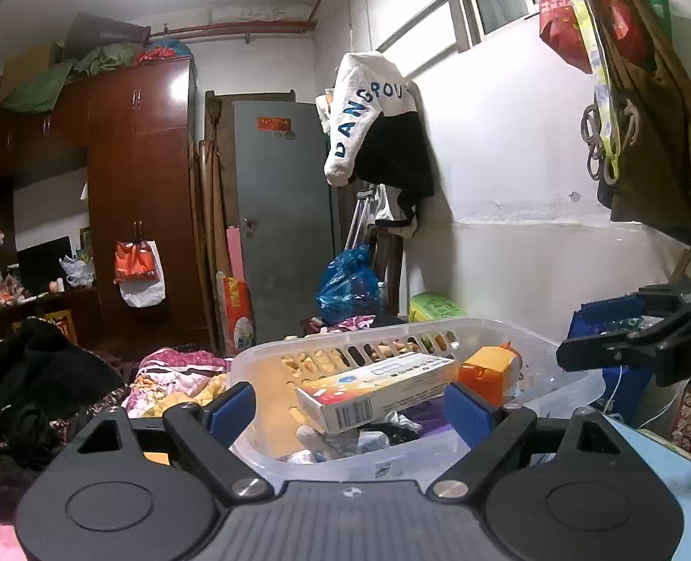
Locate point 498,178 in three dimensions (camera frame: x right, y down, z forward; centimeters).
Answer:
(50.5, -34.7, 101.3)

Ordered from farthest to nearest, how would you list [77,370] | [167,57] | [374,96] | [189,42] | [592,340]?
1. [189,42]
2. [167,57]
3. [374,96]
4. [77,370]
5. [592,340]

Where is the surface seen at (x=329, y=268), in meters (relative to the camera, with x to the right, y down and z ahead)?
(-0.086, -0.066, 1.824)

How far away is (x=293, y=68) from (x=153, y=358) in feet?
8.912

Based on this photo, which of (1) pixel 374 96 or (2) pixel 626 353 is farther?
(1) pixel 374 96

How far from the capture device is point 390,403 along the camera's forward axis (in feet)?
0.773

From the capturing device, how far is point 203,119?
96.02 inches

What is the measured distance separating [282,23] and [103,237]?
92.68 inches

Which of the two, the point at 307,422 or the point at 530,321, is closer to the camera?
the point at 307,422

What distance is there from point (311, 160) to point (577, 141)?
2.191 metres

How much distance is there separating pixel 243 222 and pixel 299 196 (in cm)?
49.2

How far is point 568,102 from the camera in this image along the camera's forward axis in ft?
2.255

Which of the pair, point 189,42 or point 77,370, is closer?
point 77,370

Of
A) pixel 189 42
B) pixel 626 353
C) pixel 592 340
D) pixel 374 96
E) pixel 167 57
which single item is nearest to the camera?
pixel 626 353

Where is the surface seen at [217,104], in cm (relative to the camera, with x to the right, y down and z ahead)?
(-107.1, -150.9, 245.6)

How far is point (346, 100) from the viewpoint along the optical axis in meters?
1.150

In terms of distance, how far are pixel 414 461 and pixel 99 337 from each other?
254.6 centimetres

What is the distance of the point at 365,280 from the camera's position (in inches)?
64.98

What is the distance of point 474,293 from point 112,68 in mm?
2746

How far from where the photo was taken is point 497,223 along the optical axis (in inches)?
41.45

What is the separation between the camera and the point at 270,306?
264.1 centimetres

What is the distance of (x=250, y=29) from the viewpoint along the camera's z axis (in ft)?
7.702

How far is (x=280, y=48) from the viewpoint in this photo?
8.407ft
